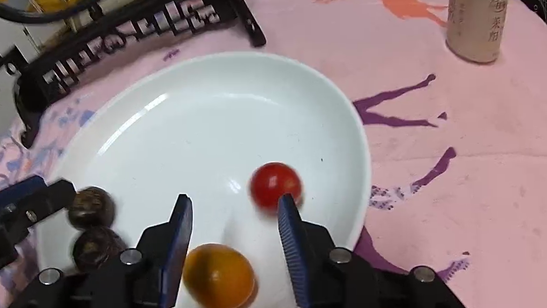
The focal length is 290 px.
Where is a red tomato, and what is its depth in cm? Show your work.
Position in the image: (273, 179)
Endpoints: (251, 196), (298, 177)
Size in the image = √((298 − 251)² + (196 − 177)²) = 51 px
Physical size ≈ 2.9 cm
Depth = focal length × physical size ÷ size in the image = 290 × 2.9 ÷ 51 = 16.5 cm
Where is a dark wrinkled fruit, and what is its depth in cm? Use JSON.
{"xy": [97, 245], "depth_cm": 16.3}
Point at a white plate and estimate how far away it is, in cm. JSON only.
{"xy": [195, 127], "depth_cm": 25.2}
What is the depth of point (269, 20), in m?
0.365
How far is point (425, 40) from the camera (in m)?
0.246
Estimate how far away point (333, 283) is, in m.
0.067
